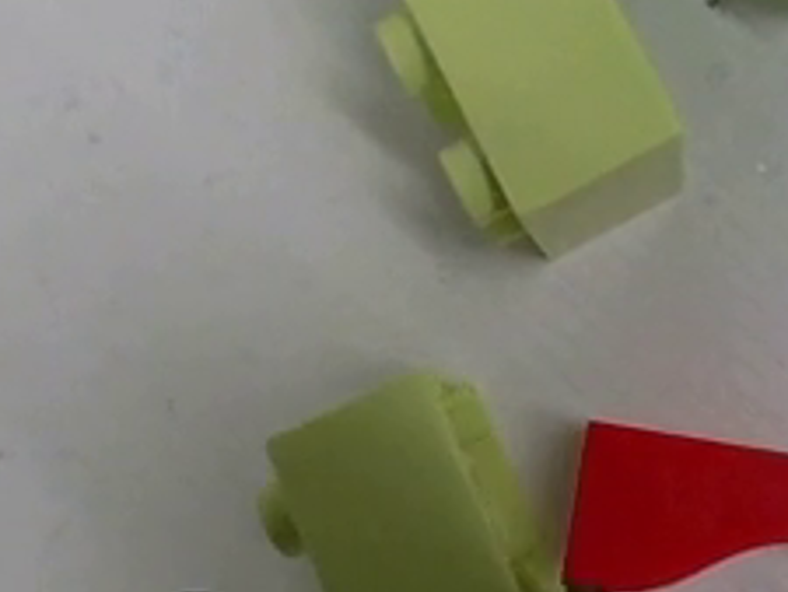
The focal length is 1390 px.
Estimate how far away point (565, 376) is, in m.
0.172
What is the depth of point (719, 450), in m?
0.155
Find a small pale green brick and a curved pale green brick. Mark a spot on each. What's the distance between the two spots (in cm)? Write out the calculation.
Small pale green brick: pixel (408, 534), depth ~ 14.0 cm
Curved pale green brick: pixel (520, 12), depth ~ 14.2 cm
Offset in the image plane ~ 5.5 cm
Depth offset = 14.2 - 14.0 = 0.2 cm
Distance = sqrt(offset in the image plane**2 + depth offset**2) = sqrt(5.5**2 + 0.2**2) = 5.5 cm
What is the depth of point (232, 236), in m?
0.180
